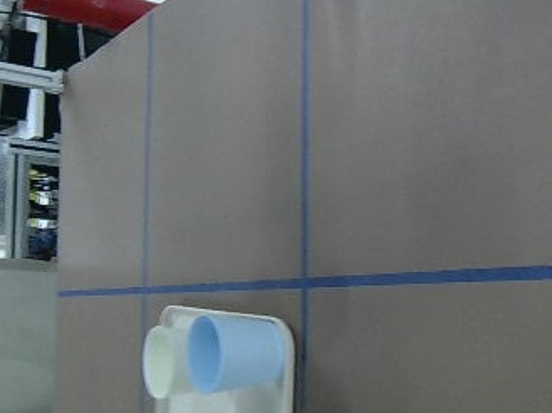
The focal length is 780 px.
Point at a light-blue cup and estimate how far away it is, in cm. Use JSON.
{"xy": [234, 353], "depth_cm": 72.3}
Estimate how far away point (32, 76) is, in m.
1.37
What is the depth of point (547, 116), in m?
0.54
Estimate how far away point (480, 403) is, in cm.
57.4
